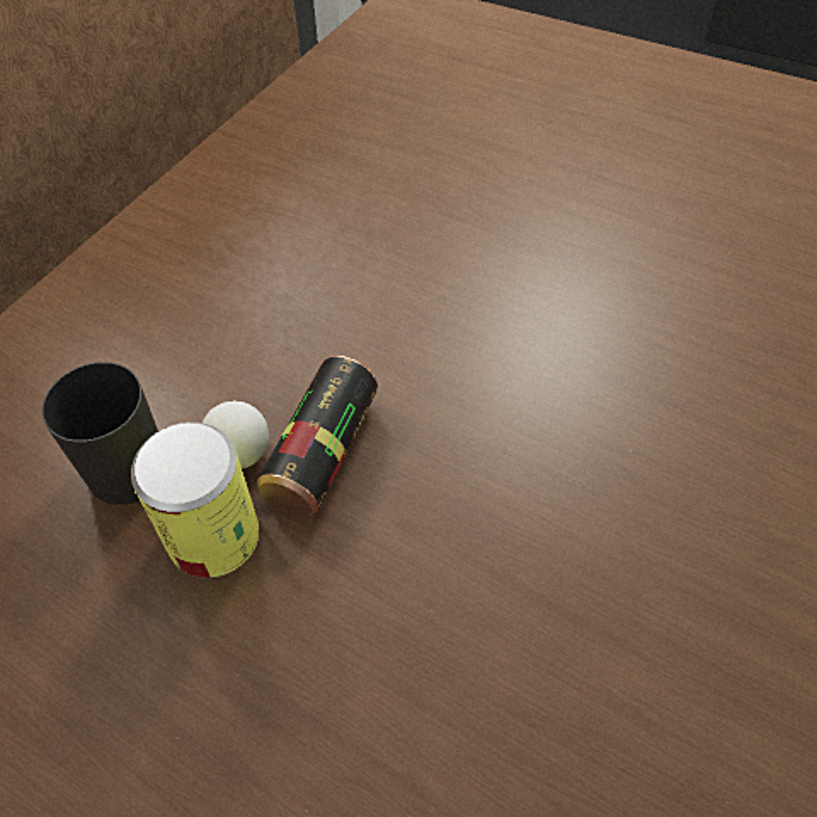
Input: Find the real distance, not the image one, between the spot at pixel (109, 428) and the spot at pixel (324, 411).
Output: 0.192 m.
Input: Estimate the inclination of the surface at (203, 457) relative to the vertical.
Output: 90°.
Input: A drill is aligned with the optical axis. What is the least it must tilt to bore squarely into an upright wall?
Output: 53°.
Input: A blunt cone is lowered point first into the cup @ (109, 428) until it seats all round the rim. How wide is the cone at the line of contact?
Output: 0.074 m.
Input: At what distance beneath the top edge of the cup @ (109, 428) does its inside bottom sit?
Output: 0.095 m.
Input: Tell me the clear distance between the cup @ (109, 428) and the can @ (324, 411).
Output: 0.088 m.
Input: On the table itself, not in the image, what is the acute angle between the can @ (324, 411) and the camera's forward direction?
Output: 21°.
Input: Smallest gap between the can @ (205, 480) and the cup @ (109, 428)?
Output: 0.031 m.
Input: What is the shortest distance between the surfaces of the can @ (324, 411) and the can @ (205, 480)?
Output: 0.010 m.
